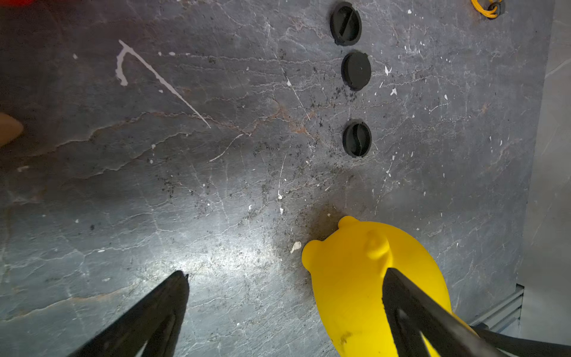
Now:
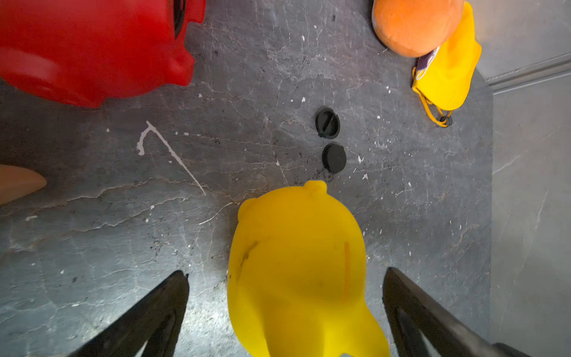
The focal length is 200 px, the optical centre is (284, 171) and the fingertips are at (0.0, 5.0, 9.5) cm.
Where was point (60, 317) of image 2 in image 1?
[90, 263]
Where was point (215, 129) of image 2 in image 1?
[206, 44]
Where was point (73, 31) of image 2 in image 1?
out of view
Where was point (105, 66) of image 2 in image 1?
out of view
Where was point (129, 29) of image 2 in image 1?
out of view
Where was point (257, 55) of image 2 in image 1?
out of view
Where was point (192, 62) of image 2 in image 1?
out of view
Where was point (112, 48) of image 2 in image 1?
out of view
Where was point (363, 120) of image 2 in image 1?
[390, 18]
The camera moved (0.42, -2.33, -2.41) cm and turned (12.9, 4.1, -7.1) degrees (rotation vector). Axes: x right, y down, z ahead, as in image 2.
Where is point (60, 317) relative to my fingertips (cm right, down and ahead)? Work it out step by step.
Match in image 1: (90, 263)
Lens distortion: small
Without the rotation = (90, 263) rotated by (-12.9, -4.1, 7.1) degrees = (14, 303)
Disparity in x = 14 - 60 = -46 px
Pixels from centre = 14 - 284 = -270 px
Depth = (focal length * move right - pixels from centre * move ahead) / disparity = (200 * 0.42 - (-270) * (-2.41)) / (-46) = (84 - 650.7) / (-46) = -566.7 / (-46) = 12.3 cm
Right of the camera ≈ -13.8 cm
Down from the camera ≈ 8.5 cm
From the fingertips = (right, down, depth) - fingertips = (-13.8, 8.5, 12.3) - (0.0, 5.0, 9.5) = (-13.8, 3.5, 2.8) cm
Between the fingers? no
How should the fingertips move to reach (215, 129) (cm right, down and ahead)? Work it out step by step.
Match in image 1: (206, 44)
Lens distortion: small, but non-square pixels can throw off triangulation
Depth ≈ 18.1 cm
Right of the camera ≈ -6.2 cm
Down from the camera ≈ -3.5 cm
From the fingertips = (right, down, depth) - fingertips = (-6.2, -3.5, 18.1) - (0.0, 5.0, 9.5) = (-6.2, -8.5, 8.6) cm
Between the fingers? no
